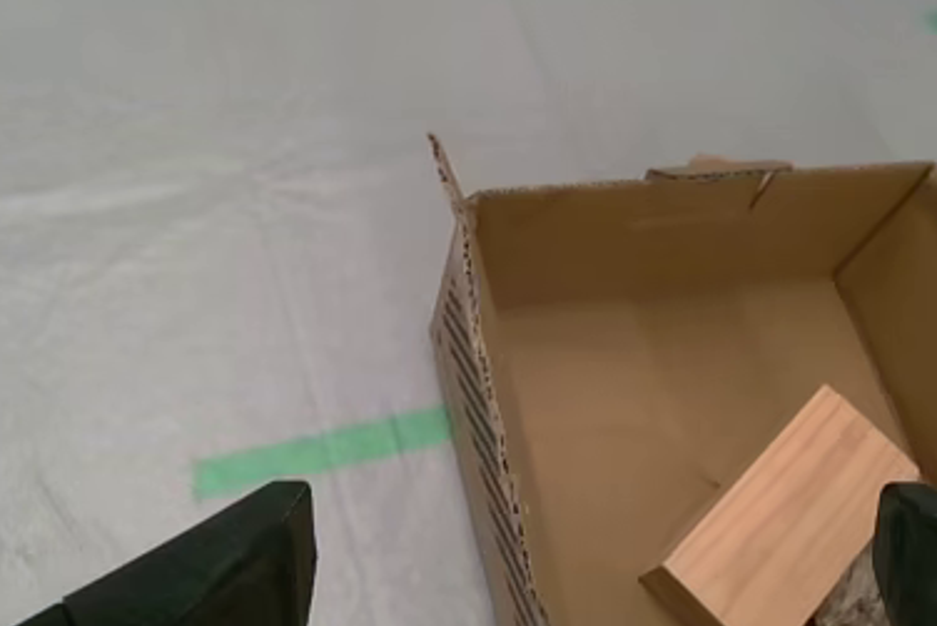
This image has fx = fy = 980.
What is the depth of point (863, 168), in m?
0.44
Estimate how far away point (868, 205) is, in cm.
47.0
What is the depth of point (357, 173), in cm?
52.1
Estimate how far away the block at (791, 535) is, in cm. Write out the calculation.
Physical size ≈ 6.0 cm
Edge pixels: (734, 482), (838, 580)
Apparent size = √((838 − 734)² + (580 − 482)²) = 143 px
Distance from the camera = focal length × physical size / apparent size = 980 × 6.0 / 143 = 41.1 cm
